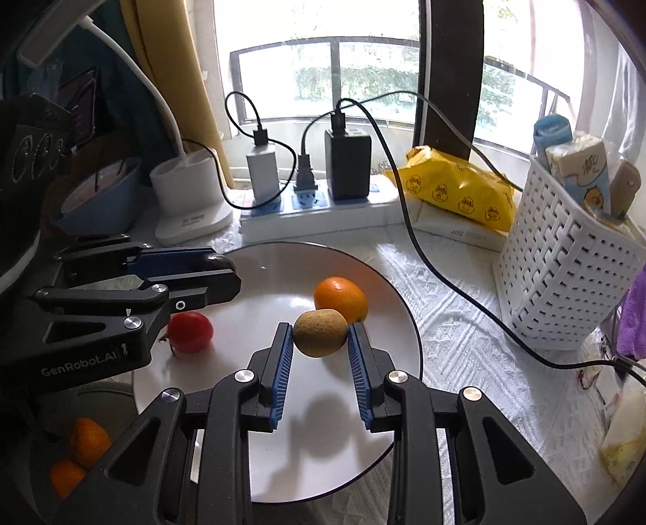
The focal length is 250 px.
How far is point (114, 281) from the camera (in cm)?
20.6
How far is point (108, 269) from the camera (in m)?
0.110
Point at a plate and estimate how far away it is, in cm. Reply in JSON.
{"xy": [263, 452], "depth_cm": 10.2}
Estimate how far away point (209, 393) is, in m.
0.073
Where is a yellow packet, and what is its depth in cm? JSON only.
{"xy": [456, 194], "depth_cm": 20.1}
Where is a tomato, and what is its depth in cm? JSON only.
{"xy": [190, 332], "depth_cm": 13.6}
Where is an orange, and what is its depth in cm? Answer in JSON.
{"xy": [341, 297], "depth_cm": 14.6}
